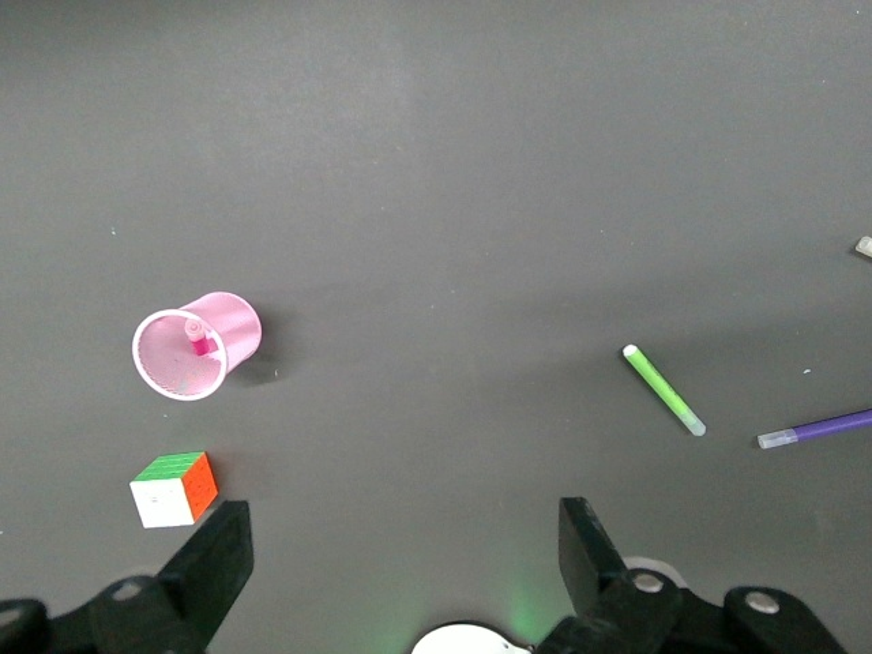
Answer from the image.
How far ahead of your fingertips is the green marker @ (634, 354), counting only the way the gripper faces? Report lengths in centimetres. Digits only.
38.9
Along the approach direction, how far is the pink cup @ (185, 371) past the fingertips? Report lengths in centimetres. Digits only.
37.0
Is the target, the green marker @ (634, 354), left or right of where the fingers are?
right
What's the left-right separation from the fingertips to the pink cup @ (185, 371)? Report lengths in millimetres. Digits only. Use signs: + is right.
-248
